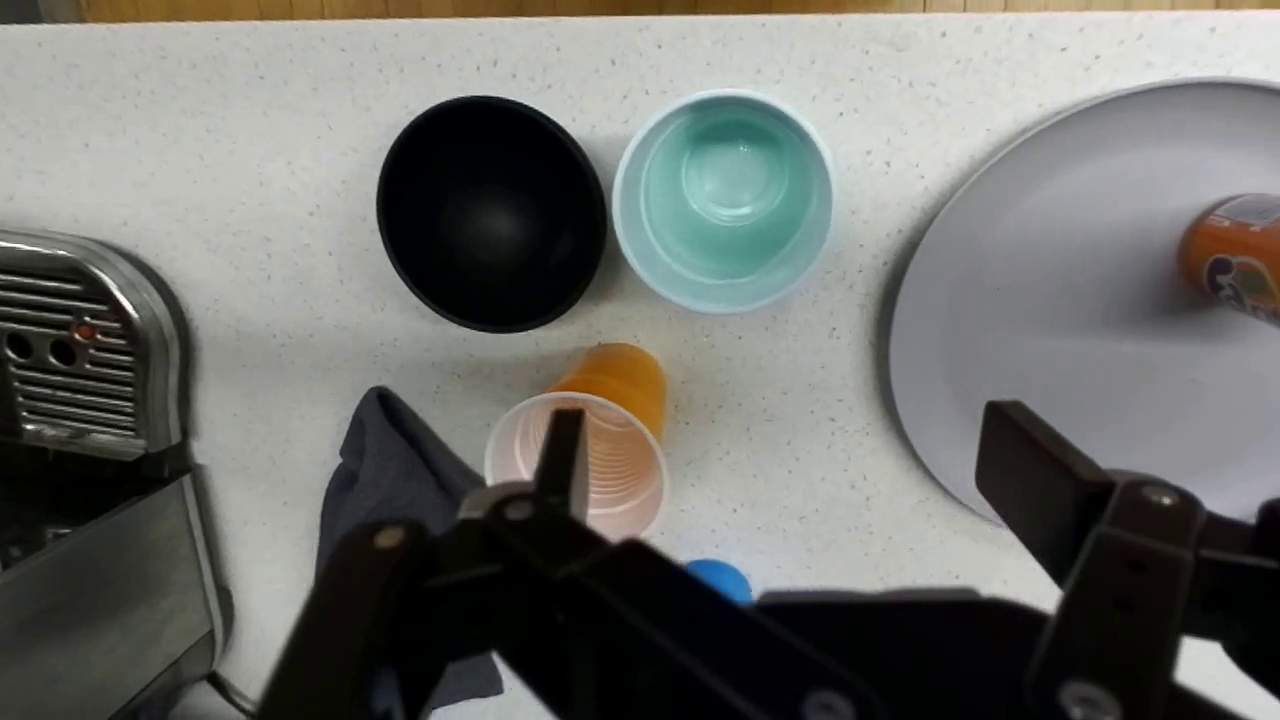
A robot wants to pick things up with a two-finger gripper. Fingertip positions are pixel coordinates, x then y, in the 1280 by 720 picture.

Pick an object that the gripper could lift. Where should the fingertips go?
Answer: [[593, 146], [702, 157]]

